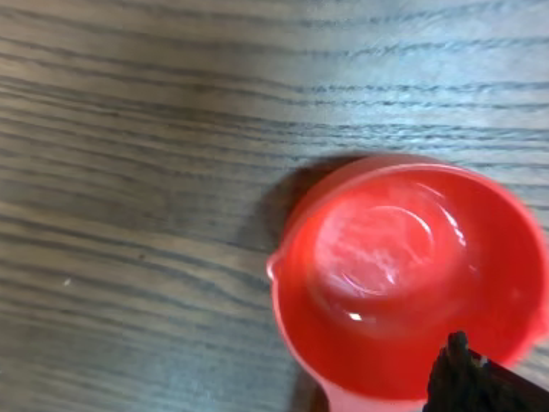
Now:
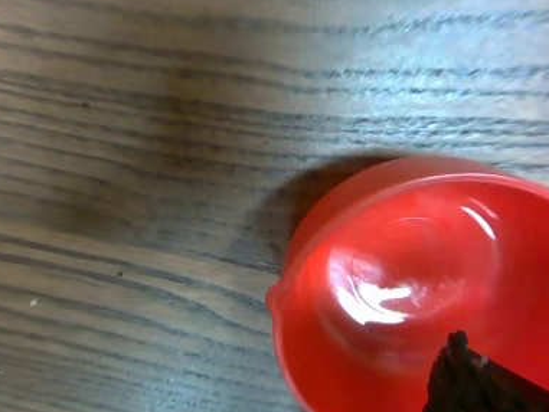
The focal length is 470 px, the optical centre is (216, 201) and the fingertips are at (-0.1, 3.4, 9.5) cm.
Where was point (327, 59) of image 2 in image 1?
[315, 77]
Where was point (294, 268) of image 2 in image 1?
[288, 244]
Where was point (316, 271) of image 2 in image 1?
[306, 249]
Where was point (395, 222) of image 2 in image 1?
[373, 210]
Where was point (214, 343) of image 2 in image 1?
[222, 316]
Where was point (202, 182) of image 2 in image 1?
[212, 178]
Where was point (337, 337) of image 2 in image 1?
[326, 308]
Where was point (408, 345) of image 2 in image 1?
[384, 315]
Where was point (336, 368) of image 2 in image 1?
[324, 331]
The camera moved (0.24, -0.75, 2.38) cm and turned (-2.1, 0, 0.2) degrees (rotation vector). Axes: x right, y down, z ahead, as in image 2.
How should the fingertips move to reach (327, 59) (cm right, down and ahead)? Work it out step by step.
Match in image 1: (315, 77)
Lens distortion: small
Without the rotation = (315, 77) rotated by (2.1, 0, -0.2) degrees = (316, 58)
Shift in x = 316 − 327 = -11 px
Pixels from centre = 316 − 216 = 100 px
Depth = (focal length × move right − pixels from centre × move ahead) / shift = (470 × 0.24 − 100 × 2.38) / (-11) = (112.8 − 238) / (-11) = -125.2 / (-11) = 11.4 cm
Right of the camera = (x − centre x) × depth / focal length = (327 − 216) × 11.4 / 470 = 2.7 cm
Down from the camera = (y − centre y) × depth / focal length = (59 − 201) × 11.4 / 470 = -3.4 cm
Offset = (right, down, depth) − fingertips = (2.7, -3.4, 11.4) − (-0.1, 3.4, 9.5) = (2.8, -6.8, 1.9) cm
If I closed now, would that point be between the fingertips? no
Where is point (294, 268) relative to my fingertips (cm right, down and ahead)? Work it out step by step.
Match in image 1: (288, 244)
Lens distortion: small
Without the rotation = (288, 244) rotated by (2.1, 0, -0.2) degrees = (288, 226)
Shift in y = 226 − 268 = -42 px
Pixels from centre = 226 − 201 = 25 px
Depth = (focal length × move down − pixels from centre × move ahead) / shift = (470 × (-0.75) − 25 × 2.38) / (-42) = (-352.5 − 59.5) / (-42) = -412 / (-42) = 9.8 cm
Right of the camera = (x − centre x) × depth / focal length = (294 − 216) × 9.8 / 470 = 1.6 cm
Down from the camera = (y − centre y) × depth / focal length = (268 − 201) × 9.8 / 470 = 1.4 cm
Offset = (right, down, depth) − fingertips = (1.6, 1.4, 9.8) − (-0.1, 3.4, 9.5) = (1.7, -2.0, 0.3) cm
If I closed now, would that point be between the fingertips? maybe
